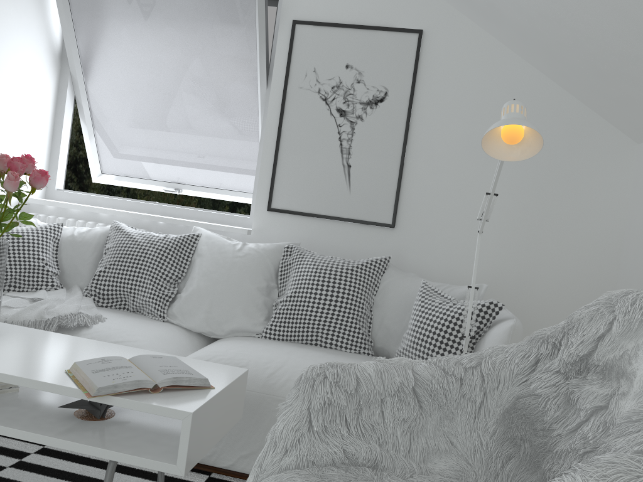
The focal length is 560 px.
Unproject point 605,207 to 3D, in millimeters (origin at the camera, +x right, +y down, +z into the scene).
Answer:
(1447, -171, 2836)

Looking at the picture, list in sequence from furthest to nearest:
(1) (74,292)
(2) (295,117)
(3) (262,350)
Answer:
1. (2) (295,117)
2. (1) (74,292)
3. (3) (262,350)

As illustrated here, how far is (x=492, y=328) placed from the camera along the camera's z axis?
80.5 inches

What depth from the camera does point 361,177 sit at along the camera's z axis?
3.04m

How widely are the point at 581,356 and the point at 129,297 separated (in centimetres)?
211

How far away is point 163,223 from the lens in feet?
10.7

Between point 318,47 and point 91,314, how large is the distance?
5.98 ft

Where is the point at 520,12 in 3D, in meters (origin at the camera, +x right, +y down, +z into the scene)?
(0.88, -1.02, 2.48)

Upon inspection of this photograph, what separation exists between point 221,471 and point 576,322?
143 centimetres

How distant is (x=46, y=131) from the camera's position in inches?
137

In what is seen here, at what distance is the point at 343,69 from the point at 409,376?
212 centimetres

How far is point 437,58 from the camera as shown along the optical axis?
2.97 metres

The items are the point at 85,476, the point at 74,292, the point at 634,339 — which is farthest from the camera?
the point at 74,292

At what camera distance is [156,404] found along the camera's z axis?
138 centimetres

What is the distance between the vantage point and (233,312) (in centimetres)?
255

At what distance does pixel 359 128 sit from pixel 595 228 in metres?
1.33

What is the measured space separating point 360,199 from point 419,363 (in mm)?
1721

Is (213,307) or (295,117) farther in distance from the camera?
(295,117)

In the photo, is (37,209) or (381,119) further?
(37,209)

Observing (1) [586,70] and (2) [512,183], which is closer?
(1) [586,70]

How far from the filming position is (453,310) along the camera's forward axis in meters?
2.14

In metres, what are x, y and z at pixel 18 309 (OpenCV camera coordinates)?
(-1.29, 0.29, 2.37)

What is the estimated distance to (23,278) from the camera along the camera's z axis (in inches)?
104
